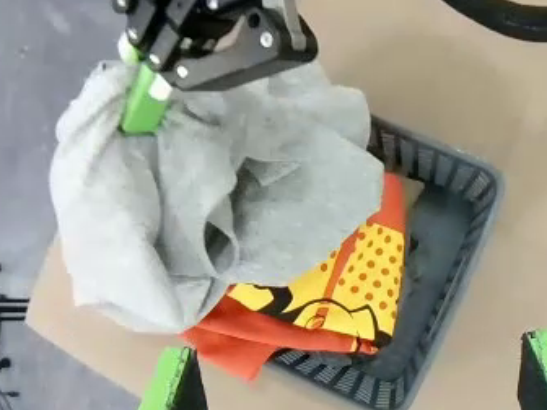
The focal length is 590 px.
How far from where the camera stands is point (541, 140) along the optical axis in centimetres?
55.3

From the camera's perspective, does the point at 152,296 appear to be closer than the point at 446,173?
Yes

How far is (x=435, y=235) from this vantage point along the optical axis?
1.845 feet

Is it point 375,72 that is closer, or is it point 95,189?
point 95,189

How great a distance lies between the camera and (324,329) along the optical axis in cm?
44.2

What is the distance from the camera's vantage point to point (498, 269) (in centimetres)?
54.7

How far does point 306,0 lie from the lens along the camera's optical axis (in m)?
0.633

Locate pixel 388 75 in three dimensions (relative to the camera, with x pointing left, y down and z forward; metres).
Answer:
(-0.119, -0.136, 0.599)

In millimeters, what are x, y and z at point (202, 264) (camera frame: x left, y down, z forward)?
(36, 30, 299)

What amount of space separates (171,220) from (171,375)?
175 millimetres

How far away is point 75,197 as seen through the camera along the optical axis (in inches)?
10.72

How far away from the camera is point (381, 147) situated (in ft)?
1.716

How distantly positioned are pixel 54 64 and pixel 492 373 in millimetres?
1622

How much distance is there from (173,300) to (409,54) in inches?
16.77

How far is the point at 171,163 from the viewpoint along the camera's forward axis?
290 mm

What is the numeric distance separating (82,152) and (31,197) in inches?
61.52

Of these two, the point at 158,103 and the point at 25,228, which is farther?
the point at 25,228

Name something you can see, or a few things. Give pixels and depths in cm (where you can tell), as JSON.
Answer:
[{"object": "basket", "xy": [446, 269]}, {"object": "light grey garment", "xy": [212, 187], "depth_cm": 28.8}, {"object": "printed garment", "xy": [326, 292], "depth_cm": 43.9}]
